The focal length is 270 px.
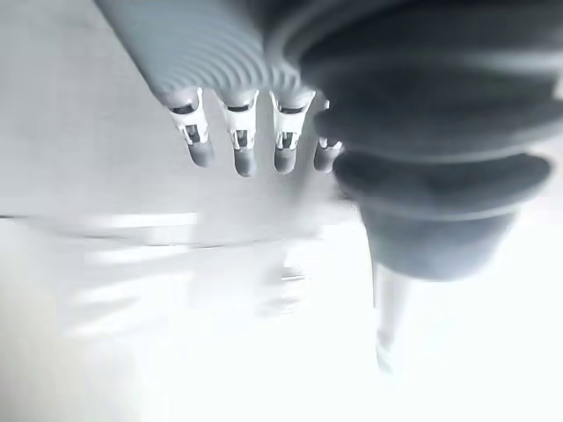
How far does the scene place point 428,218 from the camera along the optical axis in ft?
0.235

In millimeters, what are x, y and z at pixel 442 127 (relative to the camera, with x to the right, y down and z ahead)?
(30, -19, 53)

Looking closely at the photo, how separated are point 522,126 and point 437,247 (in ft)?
0.181

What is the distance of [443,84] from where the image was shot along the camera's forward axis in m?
0.050

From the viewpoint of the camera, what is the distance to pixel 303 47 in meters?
0.062

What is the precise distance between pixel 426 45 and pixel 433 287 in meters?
0.167

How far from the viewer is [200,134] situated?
20.7 centimetres

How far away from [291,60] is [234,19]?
51 mm

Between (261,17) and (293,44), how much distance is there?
0.062ft

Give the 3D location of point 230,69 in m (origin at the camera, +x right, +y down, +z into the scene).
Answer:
(-0.026, -0.072, 0.126)

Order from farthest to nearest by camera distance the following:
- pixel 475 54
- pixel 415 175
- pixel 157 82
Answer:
pixel 157 82 > pixel 415 175 > pixel 475 54

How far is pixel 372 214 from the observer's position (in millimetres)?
82

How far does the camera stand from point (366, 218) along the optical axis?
8.6 centimetres

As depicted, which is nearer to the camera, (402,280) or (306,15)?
(306,15)

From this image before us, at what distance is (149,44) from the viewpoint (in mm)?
122

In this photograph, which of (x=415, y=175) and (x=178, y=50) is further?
(x=178, y=50)

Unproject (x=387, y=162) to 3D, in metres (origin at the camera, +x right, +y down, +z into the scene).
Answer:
(0.026, -0.016, 0.069)

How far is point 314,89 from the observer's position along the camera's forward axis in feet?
0.229

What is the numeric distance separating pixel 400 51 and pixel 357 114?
0.016 meters

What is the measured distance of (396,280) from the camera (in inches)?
6.92

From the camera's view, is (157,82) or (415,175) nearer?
(415,175)

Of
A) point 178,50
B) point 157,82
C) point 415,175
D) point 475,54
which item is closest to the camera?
point 475,54
